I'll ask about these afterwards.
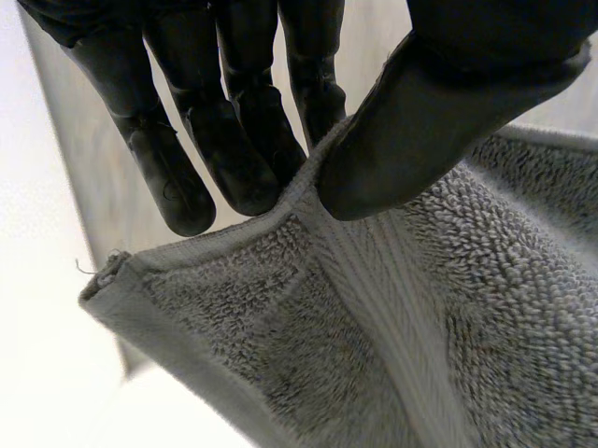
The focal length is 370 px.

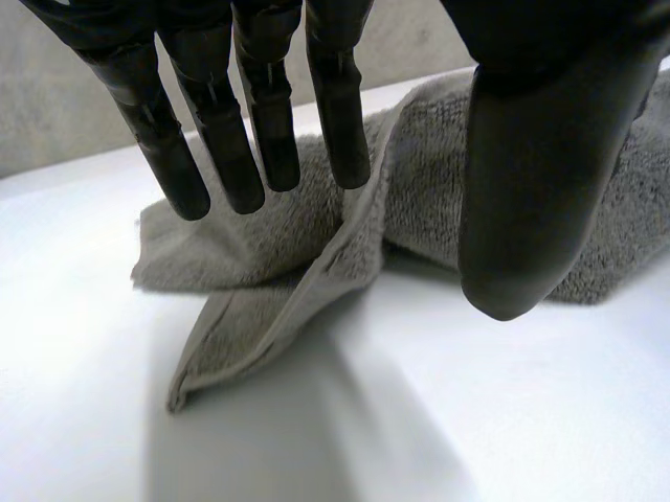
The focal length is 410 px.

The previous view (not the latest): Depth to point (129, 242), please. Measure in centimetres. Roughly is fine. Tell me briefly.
Approximately 66 centimetres.
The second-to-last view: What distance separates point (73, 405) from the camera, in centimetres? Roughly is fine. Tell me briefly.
About 54 centimetres.
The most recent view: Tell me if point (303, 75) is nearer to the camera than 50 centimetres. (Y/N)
N
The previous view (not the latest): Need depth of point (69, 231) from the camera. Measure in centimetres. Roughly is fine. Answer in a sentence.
That's 61 centimetres.
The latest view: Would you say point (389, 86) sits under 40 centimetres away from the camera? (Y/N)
N
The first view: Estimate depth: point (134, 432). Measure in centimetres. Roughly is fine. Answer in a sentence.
Its depth is about 50 centimetres.
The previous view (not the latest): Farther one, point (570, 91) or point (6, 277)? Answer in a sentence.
I'd go with point (570, 91).
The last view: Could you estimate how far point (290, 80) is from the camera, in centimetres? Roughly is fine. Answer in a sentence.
It's about 72 centimetres away.
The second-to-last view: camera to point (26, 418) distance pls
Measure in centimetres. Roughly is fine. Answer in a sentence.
Its depth is about 47 centimetres.
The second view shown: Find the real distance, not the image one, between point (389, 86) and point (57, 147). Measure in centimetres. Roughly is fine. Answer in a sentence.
I'd say 58 centimetres.
